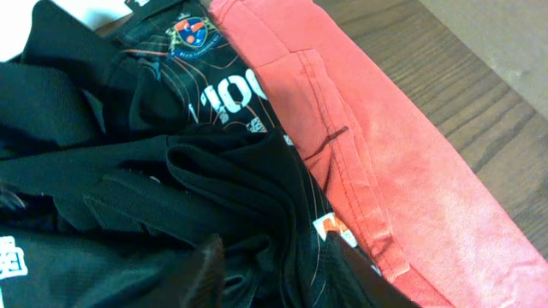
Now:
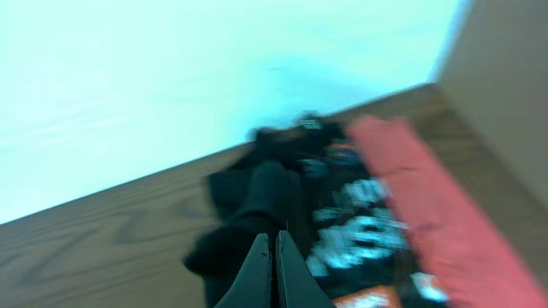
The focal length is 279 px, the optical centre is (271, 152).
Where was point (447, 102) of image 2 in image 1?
out of view
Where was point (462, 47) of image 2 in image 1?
out of view
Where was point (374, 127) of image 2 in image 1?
out of view
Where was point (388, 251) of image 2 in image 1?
hidden
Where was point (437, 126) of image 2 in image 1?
out of view
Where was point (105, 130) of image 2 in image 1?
out of view
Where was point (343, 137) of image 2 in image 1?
[201, 12]
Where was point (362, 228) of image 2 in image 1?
hidden
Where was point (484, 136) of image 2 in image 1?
out of view
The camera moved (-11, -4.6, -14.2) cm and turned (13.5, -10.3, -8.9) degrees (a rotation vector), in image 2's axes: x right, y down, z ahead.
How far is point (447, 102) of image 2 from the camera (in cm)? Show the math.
Same point in image 1: out of view, so can't triangulate
Estimated depth ≈ 45.3 cm
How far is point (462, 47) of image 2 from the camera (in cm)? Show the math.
Same point in image 1: out of view, so can't triangulate
Estimated depth ≈ 40.1 cm
